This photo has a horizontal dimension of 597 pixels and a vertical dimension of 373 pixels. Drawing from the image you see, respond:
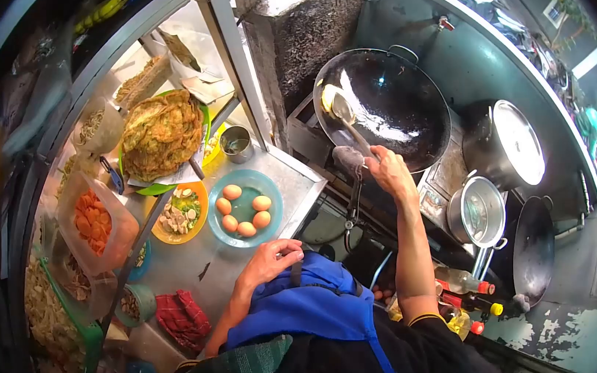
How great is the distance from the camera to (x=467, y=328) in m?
0.40

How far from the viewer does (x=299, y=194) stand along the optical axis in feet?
2.16

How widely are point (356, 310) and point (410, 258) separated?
14.0cm

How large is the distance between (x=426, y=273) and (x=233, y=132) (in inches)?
23.47

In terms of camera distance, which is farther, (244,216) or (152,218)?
(244,216)

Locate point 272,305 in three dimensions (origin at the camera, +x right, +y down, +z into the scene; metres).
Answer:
(-0.047, 0.210, 0.360)

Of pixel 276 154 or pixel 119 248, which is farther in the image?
pixel 276 154

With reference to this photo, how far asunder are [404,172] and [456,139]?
1.900 ft

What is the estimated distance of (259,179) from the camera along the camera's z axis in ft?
2.08

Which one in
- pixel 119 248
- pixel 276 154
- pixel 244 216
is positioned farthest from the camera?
pixel 276 154

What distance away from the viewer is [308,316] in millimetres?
292

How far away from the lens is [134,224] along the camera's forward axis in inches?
13.25

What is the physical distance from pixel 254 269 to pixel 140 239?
0.789 feet

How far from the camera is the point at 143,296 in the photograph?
527 millimetres

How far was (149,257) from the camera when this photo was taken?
1.896 ft

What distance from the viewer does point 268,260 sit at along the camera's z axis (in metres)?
0.43

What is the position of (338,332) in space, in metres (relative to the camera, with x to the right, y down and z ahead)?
(0.051, 0.183, 0.239)

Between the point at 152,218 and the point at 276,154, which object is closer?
the point at 152,218

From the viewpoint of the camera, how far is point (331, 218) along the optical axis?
138.0 cm

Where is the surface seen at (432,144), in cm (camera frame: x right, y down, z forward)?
(45.3, -15.0, 66.6)

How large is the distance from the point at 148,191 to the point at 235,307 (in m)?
0.28

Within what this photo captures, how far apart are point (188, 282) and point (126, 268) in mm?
296

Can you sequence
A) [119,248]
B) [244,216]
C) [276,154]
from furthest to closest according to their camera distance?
[276,154], [244,216], [119,248]
